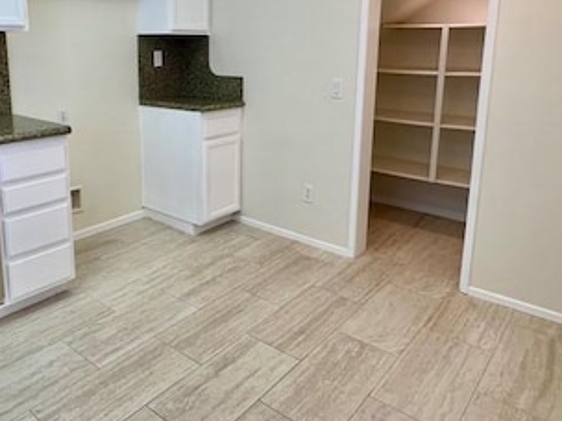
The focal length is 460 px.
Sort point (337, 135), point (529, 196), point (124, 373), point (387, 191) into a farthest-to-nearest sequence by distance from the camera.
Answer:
point (387, 191)
point (337, 135)
point (529, 196)
point (124, 373)

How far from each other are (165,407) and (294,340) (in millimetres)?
705

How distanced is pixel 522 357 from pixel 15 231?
243 centimetres

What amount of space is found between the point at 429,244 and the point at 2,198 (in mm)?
2758

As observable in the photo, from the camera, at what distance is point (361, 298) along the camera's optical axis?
276 cm

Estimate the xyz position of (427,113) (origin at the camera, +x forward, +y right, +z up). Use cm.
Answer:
(382, 113, 82)

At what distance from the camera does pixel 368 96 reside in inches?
115

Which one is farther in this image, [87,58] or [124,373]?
[87,58]

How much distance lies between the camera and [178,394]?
1.97 m

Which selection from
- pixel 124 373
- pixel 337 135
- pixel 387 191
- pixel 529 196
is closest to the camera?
pixel 124 373

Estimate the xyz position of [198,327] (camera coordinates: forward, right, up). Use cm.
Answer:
(239, -44, -56)

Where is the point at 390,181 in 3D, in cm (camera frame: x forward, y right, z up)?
(422, 91, 30)

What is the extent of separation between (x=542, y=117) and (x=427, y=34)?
1570 millimetres

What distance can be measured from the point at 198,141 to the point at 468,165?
2.08 metres

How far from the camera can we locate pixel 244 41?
318cm

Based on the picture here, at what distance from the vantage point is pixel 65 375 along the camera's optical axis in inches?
78.7

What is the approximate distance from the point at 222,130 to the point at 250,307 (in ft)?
4.28

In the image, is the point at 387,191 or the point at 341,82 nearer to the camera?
the point at 341,82

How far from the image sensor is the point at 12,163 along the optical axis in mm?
2040

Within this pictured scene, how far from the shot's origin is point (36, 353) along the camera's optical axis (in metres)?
2.10

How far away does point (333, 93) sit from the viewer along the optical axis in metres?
2.95

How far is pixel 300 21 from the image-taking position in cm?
291

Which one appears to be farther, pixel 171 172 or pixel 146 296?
pixel 171 172
